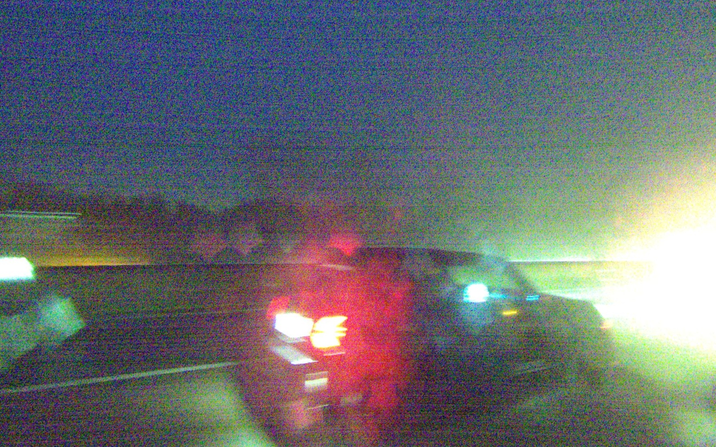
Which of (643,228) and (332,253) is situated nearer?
(332,253)

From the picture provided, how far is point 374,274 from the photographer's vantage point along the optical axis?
3412mm

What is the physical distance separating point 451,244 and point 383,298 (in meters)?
46.7

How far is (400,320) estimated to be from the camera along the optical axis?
130 inches

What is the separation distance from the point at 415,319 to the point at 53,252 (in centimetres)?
2132

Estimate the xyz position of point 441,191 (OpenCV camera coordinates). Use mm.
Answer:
(9642, -3504, 49252)

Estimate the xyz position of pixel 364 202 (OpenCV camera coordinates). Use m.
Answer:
(0.70, -2.19, 46.03)

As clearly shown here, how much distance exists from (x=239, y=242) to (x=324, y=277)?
0.89 metres

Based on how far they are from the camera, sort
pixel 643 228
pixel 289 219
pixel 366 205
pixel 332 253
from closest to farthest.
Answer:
1. pixel 332 253
2. pixel 643 228
3. pixel 289 219
4. pixel 366 205

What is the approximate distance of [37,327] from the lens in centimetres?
722

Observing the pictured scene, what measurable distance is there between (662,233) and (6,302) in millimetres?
17948

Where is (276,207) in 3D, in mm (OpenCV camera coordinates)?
(-7788, -1428, 42042)

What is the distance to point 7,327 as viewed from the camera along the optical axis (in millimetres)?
7975

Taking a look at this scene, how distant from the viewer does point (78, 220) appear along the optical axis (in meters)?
20.0

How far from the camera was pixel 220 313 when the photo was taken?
2861 mm

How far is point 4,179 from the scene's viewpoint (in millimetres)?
35306

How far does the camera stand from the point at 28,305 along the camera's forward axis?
8279 mm

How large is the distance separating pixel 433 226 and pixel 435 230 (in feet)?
2.63

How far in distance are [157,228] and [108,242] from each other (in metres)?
2.06

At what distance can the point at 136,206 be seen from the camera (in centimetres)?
2080

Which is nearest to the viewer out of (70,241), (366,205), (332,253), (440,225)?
(332,253)

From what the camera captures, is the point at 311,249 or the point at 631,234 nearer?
the point at 311,249

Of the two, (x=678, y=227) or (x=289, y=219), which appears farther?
(x=289, y=219)
